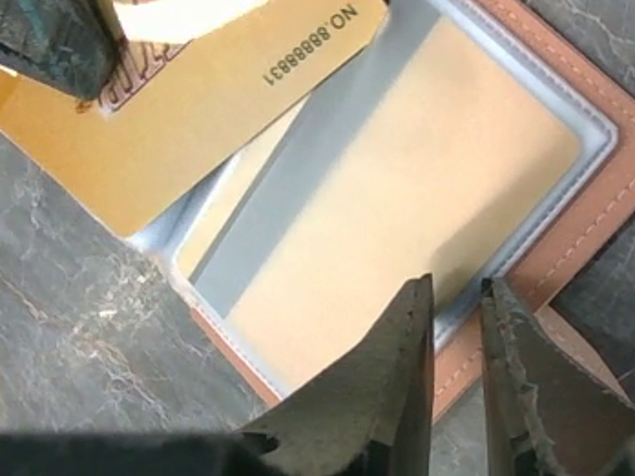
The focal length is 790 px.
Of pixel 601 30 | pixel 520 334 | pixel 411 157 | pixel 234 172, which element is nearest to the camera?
pixel 520 334

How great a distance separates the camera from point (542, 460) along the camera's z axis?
0.07 m

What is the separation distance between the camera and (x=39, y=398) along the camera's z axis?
0.24 m

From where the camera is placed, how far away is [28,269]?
0.23 metres

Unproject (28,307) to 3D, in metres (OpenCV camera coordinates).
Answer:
(-0.077, 0.019, 0.235)

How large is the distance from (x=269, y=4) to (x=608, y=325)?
8.8 centimetres

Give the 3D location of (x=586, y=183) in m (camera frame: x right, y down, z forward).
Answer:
(0.048, -0.010, 0.134)

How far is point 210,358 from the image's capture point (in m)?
0.20

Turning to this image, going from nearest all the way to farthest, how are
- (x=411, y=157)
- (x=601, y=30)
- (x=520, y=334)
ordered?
(x=520, y=334) → (x=601, y=30) → (x=411, y=157)

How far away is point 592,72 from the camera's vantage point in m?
0.13

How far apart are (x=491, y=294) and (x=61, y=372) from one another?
0.14 m

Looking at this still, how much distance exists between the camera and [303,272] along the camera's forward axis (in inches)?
6.78

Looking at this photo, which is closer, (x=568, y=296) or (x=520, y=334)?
(x=520, y=334)

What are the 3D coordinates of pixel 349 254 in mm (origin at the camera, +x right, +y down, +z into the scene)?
(7, 3, 164)

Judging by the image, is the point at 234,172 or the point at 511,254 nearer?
the point at 511,254

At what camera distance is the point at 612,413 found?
0.08 metres

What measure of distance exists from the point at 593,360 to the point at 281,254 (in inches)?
2.72

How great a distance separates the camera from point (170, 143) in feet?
0.56

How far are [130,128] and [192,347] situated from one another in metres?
0.06

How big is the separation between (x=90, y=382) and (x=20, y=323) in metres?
0.03

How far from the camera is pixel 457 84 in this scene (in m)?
0.14

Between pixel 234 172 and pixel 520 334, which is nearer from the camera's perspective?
pixel 520 334
